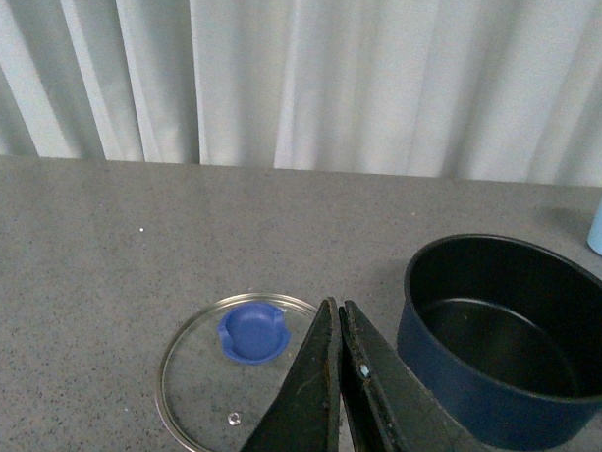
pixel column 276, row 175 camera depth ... 0.66 meters
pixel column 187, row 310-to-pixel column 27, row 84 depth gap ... 0.21 meters
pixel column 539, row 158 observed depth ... 0.63 meters
